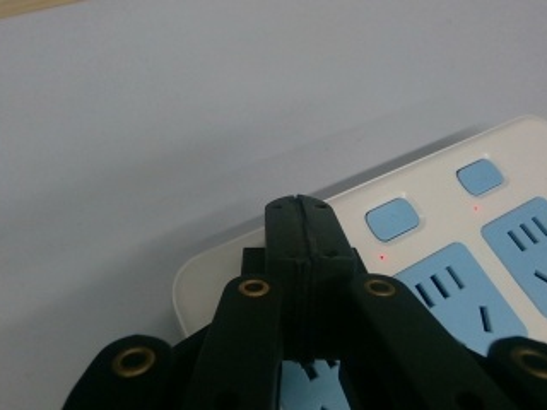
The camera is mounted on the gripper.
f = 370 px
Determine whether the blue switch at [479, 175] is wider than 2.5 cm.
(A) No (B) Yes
(A) No
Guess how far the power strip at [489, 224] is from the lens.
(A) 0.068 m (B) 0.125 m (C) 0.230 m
(B) 0.125 m
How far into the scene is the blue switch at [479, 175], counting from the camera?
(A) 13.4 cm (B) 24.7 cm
(A) 13.4 cm
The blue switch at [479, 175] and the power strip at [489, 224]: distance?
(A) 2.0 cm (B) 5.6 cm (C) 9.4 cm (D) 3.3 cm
(A) 2.0 cm
